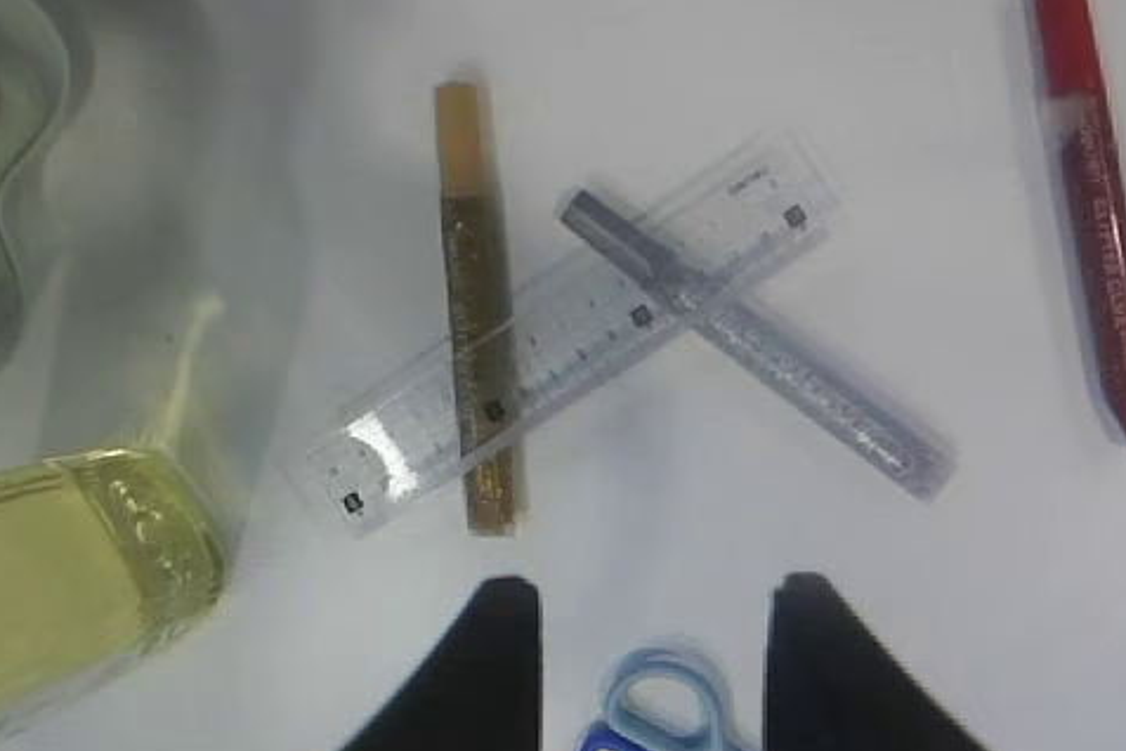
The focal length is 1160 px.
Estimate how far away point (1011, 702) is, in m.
0.324
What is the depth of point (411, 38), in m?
0.346
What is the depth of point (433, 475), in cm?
34.7
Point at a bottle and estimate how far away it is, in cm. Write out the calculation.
Position in the image: (27, 584)
Endpoints: (7, 471), (54, 705)
Size in the image = √((54 − 7)² + (705 − 471)²) = 239 px
Real size ≈ 6.1 cm
Depth = focal length × real size ÷ size in the image = 1160 × 6.1 ÷ 239 = 29.6 cm
